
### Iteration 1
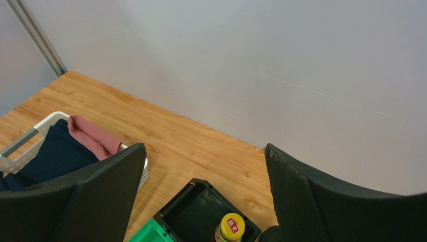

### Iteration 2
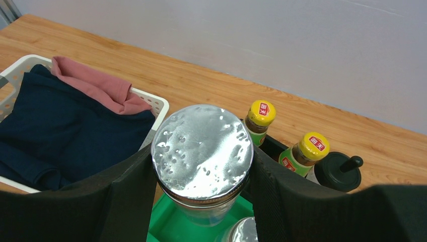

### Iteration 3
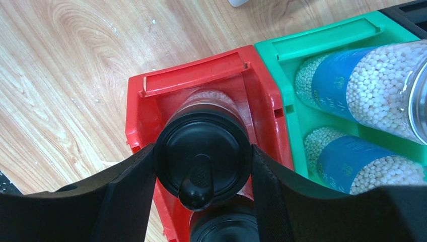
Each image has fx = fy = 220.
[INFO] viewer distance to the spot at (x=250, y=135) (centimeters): 24.7
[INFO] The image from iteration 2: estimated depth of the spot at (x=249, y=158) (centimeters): 11.5
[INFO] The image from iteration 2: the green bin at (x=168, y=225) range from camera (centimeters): 35.2
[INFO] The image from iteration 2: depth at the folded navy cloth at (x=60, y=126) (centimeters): 36.1
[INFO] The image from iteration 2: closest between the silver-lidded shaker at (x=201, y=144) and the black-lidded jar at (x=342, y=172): silver-lidded shaker
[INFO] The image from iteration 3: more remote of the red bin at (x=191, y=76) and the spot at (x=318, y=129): spot at (x=318, y=129)
